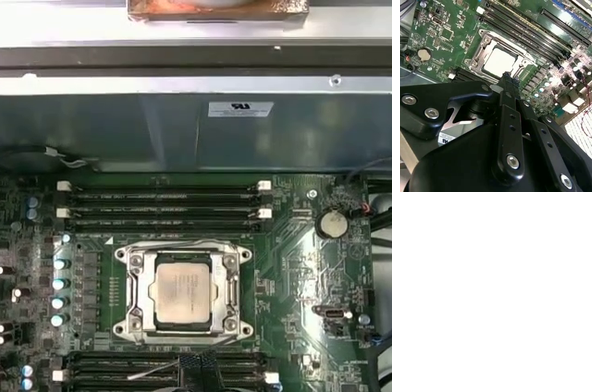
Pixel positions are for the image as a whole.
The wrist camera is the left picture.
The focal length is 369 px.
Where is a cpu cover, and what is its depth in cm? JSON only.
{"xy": [184, 253], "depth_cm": 27.3}
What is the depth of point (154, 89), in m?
0.136
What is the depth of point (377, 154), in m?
0.240
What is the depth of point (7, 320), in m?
0.272
